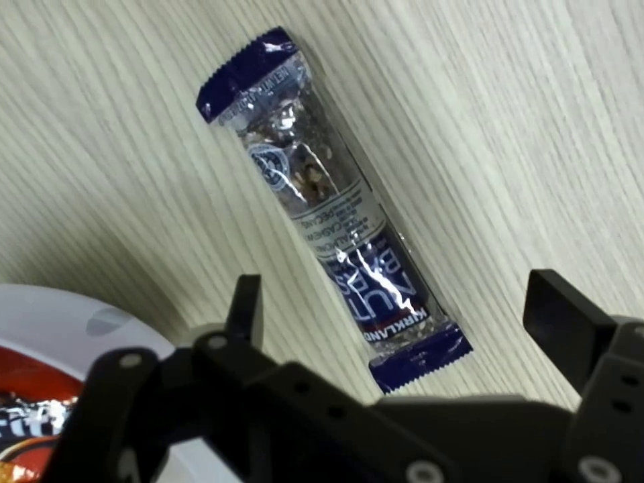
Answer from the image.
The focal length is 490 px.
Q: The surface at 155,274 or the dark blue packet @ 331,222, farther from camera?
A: the surface at 155,274
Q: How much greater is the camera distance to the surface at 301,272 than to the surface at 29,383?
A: 4.4 centimetres
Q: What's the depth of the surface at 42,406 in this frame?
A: 18.8 centimetres
